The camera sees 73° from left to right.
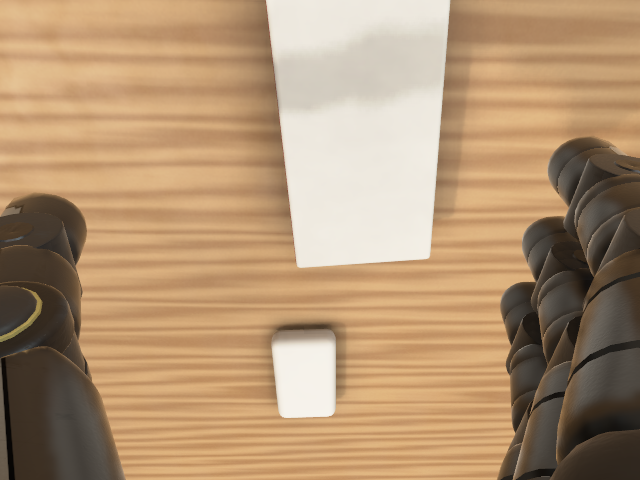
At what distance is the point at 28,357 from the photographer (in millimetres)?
84

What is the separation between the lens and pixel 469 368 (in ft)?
1.34

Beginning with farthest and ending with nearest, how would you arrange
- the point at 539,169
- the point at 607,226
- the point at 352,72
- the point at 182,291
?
the point at 182,291 → the point at 539,169 → the point at 352,72 → the point at 607,226

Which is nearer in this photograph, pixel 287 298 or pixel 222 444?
pixel 287 298

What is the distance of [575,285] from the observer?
122mm

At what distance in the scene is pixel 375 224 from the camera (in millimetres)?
272

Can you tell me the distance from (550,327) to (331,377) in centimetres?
28.4

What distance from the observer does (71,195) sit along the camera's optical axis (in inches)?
12.03

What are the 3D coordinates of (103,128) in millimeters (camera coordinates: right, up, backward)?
(-141, 73, -282)

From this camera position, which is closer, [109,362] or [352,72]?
[352,72]

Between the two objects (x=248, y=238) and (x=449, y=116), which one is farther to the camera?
(x=248, y=238)

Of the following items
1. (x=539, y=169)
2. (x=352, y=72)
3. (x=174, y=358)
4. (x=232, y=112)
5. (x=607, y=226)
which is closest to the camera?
(x=607, y=226)

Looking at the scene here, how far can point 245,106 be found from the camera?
10.89 inches

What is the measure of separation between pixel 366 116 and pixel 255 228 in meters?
0.13

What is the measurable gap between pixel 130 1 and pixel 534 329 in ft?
0.86

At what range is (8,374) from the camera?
0.259 feet

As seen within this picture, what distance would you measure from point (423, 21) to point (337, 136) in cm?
7.1

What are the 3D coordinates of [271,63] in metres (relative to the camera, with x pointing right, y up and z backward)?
(-0.030, 0.108, -0.264)

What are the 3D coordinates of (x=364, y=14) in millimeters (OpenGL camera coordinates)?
(22, 110, -211)

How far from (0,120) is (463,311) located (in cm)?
36.8

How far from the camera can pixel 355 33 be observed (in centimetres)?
21.5

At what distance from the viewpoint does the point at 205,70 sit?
26.5 cm

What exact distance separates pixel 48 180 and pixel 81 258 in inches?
2.57
